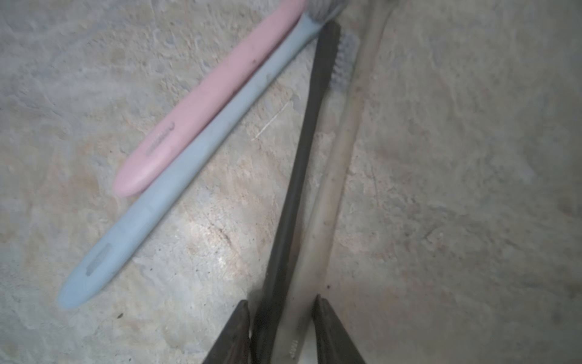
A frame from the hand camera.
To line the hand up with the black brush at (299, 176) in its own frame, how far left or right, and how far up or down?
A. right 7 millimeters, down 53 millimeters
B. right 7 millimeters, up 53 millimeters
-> B.
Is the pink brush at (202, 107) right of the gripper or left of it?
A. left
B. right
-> A.
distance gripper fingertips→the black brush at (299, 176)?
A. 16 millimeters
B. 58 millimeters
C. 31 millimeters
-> B.
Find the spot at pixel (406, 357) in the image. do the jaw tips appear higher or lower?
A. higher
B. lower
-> A.
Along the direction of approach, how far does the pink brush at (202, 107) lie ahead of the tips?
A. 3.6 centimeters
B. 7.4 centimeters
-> A.
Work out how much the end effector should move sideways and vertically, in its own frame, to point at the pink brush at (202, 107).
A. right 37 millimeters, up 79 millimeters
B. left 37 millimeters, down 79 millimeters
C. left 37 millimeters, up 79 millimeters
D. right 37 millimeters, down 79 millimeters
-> C.
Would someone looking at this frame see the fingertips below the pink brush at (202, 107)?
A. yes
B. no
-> A.
